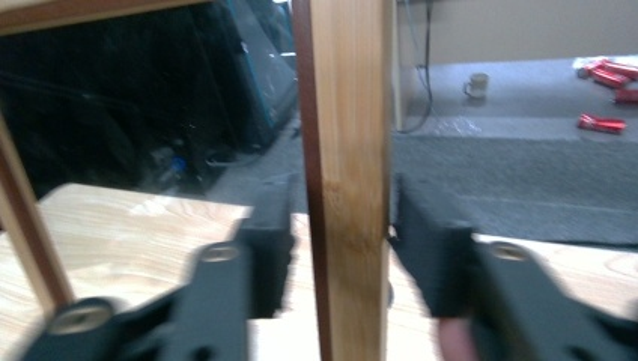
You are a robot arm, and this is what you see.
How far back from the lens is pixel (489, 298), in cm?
6.3 centimeters.
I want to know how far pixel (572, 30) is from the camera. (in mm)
1105 millimeters.
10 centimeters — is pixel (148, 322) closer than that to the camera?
Yes.
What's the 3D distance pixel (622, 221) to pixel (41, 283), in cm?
136.4 centimeters.
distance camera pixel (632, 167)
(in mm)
1137 millimeters.
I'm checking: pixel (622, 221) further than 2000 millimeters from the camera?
No.
